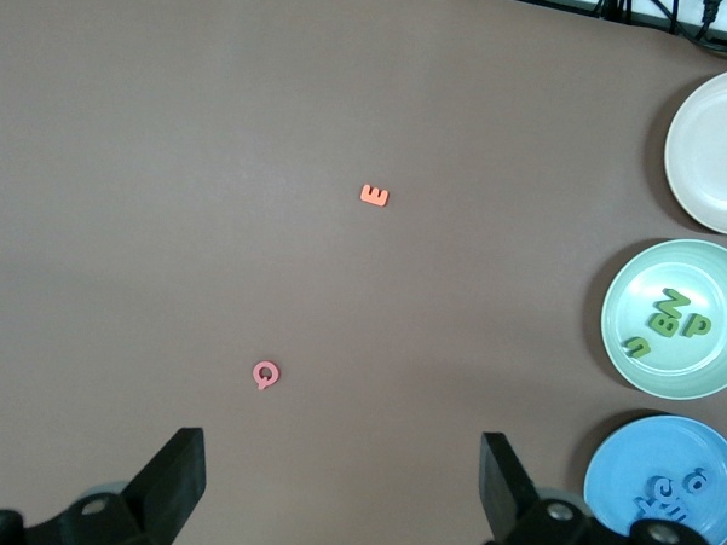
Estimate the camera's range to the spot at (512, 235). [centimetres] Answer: 58.9 cm.
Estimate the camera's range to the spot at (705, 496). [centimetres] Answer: 58.5 cm.
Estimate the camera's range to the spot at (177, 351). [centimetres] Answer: 62.3 cm.
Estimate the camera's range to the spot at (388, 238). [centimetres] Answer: 59.9 cm.
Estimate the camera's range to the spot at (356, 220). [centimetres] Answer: 60.0 cm.
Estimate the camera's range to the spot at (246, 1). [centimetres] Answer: 59.3 cm.
